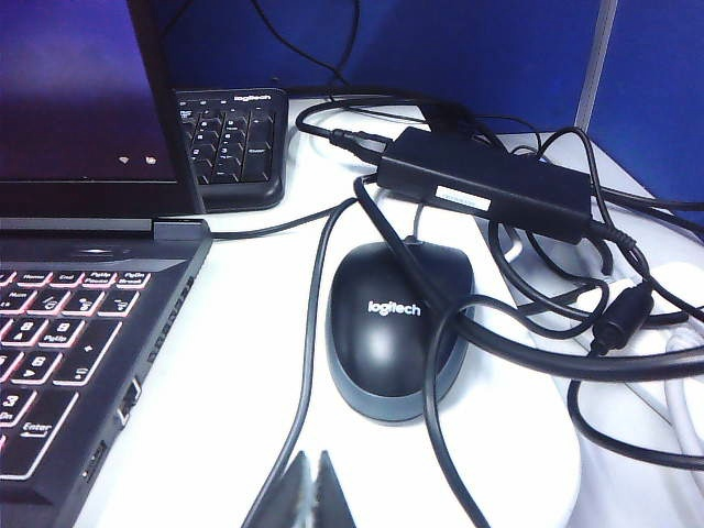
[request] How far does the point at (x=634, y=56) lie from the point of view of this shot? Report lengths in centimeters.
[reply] 46.8 cm.
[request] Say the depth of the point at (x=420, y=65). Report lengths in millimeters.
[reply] 524 mm.
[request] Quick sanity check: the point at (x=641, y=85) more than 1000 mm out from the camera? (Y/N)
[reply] N.
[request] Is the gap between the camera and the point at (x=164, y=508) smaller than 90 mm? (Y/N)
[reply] N.
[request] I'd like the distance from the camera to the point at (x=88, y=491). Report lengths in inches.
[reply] 6.5 in.
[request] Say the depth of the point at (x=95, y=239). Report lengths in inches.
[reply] 10.3 in.
